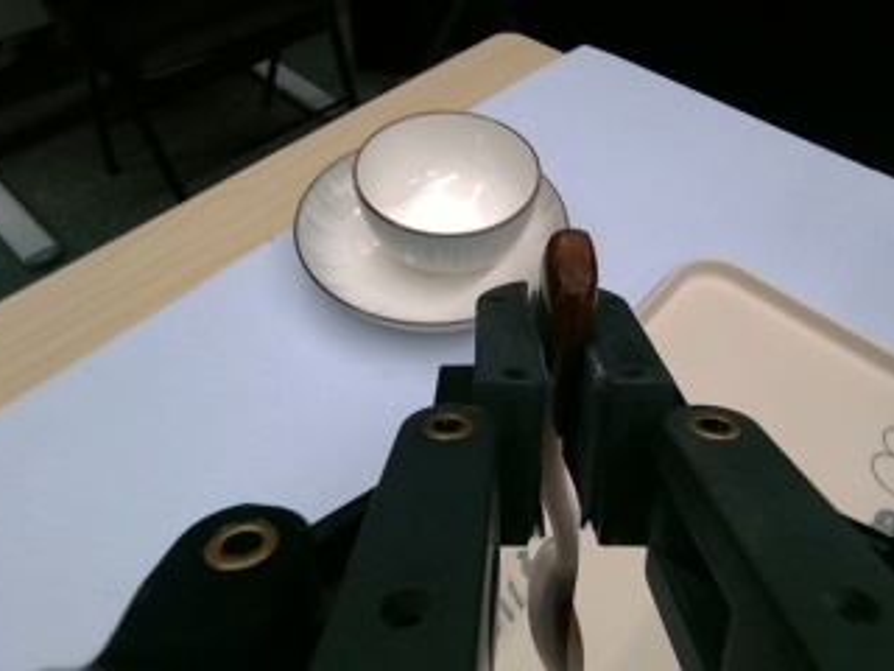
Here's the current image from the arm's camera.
Quick check: width of the bowl (mm)? A rough figure will do.

111 mm

What is the distance between the camera and the plate located at (412, 300) (mm)? A rough figure will do.

393 mm

